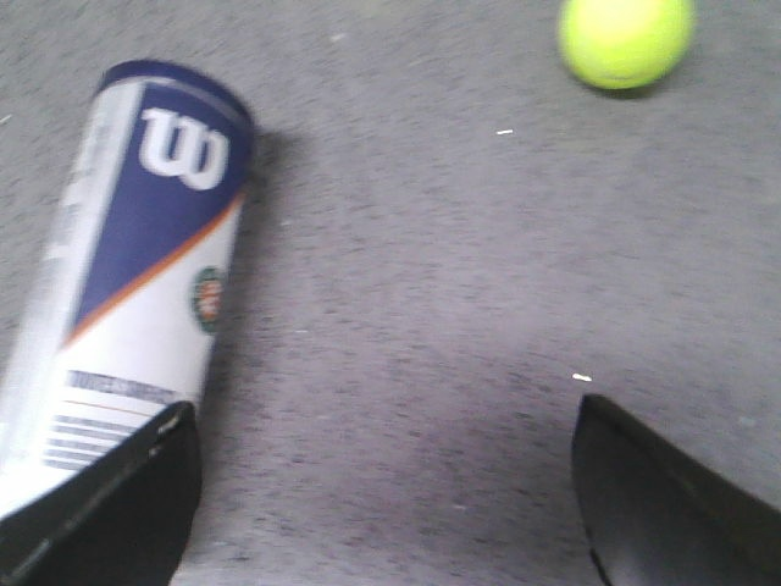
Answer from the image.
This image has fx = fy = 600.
Prompt: Is the tool tip left of the can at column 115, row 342?
Response: No

Prompt: Along the direction of approach, how far does the can lie ahead of the tips?
Response: Around 11.1 cm

